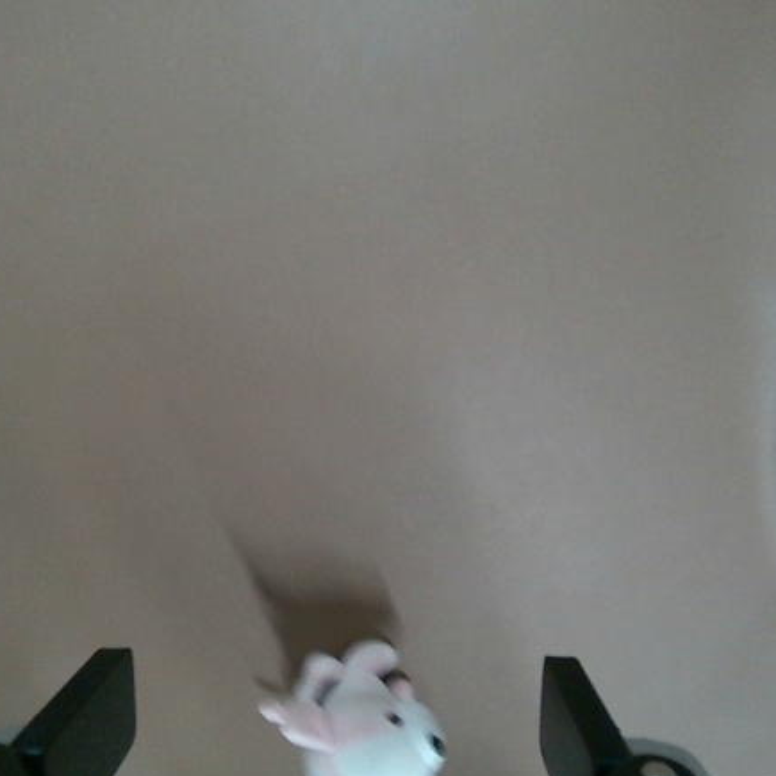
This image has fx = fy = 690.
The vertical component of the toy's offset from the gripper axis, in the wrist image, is 219 mm down.
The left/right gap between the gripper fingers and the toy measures 3 mm to the right.
